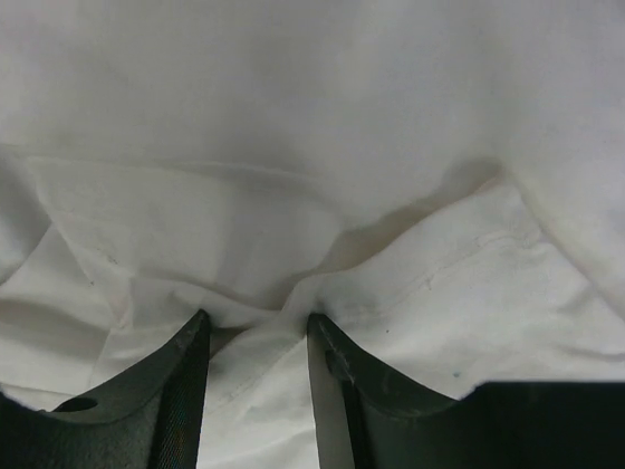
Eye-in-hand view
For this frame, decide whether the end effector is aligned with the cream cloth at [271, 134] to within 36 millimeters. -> no
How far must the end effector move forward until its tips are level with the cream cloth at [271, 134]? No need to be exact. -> Looks like 24 millimeters.
